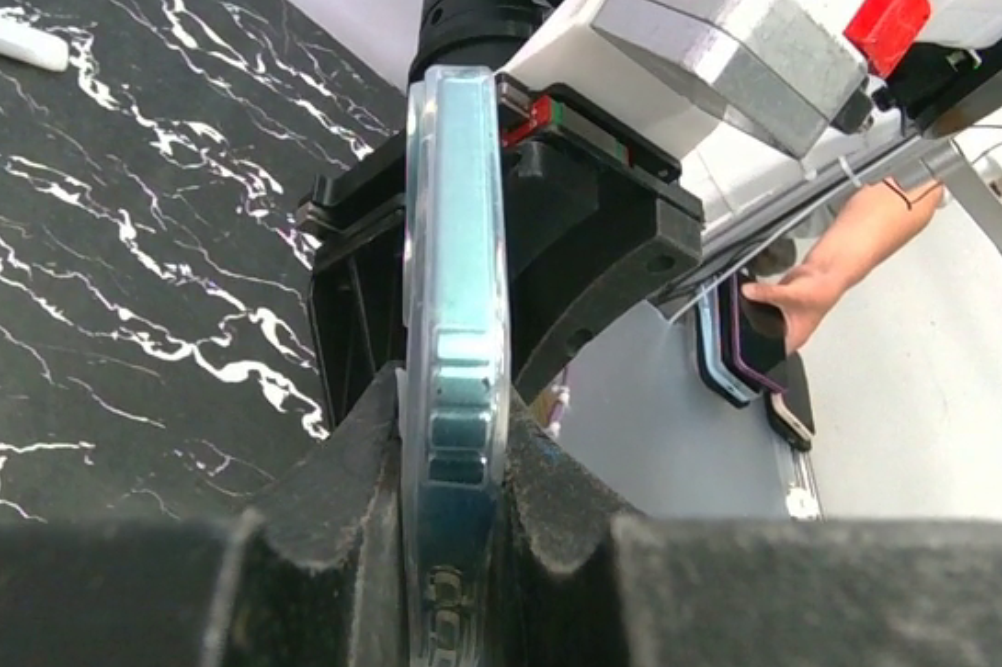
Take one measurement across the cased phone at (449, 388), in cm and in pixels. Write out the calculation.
Actual size ≈ 1.3 cm
Opposite edges: (398, 388), (510, 388)
Size in pixels = 510 − 398 = 112 px
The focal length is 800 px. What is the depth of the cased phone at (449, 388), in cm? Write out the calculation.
Depth = focal length × actual size / size in pixels = 800 × 1.3 / 112 = 9.3 cm
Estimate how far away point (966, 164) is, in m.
0.77
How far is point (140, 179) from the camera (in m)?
0.49
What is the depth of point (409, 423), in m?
0.09
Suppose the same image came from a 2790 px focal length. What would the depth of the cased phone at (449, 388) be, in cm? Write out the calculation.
Depth = focal length × actual size / size in pixels = 2790 × 1.3 / 112 = 32.4 cm
